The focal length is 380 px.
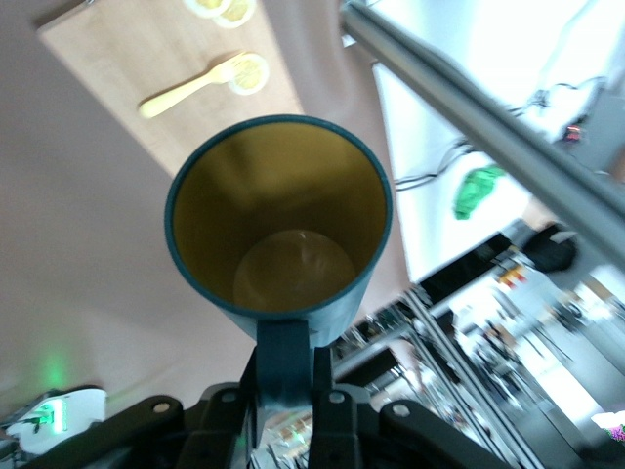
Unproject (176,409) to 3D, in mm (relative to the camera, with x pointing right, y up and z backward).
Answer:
(-41, -50, -109)

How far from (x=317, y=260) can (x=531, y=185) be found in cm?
27.5

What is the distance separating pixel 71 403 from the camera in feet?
3.071

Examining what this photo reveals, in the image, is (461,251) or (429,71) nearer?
(429,71)

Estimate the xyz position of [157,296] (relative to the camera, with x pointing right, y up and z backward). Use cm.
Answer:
(-35.3, -12.9, -84.3)

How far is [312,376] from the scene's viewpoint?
0.402 ft

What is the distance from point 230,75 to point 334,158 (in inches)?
17.28

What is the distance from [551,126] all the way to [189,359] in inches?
50.72

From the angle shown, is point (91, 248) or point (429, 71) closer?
point (429, 71)

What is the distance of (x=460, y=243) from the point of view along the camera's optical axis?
4.879ft

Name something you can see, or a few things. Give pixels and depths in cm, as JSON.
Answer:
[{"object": "cup", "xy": [283, 234], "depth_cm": 21.3}]

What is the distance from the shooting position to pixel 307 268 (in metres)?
0.207

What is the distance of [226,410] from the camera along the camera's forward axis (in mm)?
110

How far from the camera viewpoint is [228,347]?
118.9 cm

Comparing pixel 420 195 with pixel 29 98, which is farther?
pixel 420 195

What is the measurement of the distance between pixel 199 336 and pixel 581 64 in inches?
48.72

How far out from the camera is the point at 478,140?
1.336 feet

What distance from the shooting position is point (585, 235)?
1.109 ft
